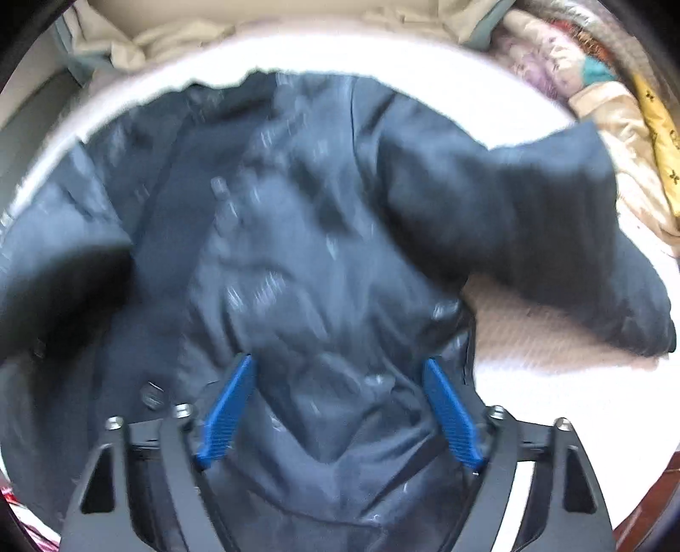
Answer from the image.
the surface at (302, 275) → the surface at (147, 118) length (meters) = 0.304
the surface at (147, 118) depth value (meters) = 0.206
the surface at (270, 460) depth value (meters) = 0.106
distance the surface at (270, 460) to the surface at (233, 192) (meters) = 0.184
the surface at (223, 431) depth value (meters) = 0.074
3D distance between the surface at (262, 172) and the surface at (427, 147) (meters) = 0.128
the surface at (302, 275) camera distance (meters) = 0.146
